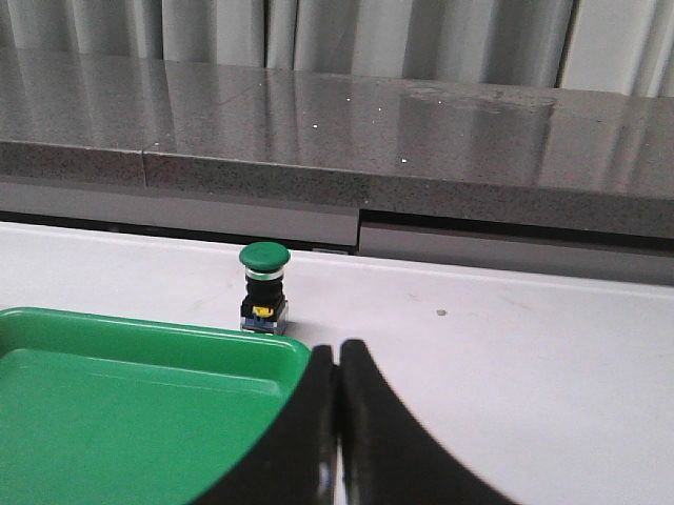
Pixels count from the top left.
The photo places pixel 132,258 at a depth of fifty-three centimetres.
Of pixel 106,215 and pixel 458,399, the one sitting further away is pixel 106,215.
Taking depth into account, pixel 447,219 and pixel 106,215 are thirty-seven centimetres apart.
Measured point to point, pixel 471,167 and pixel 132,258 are thirty-six centimetres apart.
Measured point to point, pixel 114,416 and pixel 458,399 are twenty-three centimetres apart.
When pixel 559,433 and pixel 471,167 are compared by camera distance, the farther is pixel 471,167.
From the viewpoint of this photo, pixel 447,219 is fifty-three centimetres away.
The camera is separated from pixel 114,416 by thirty-four centimetres.
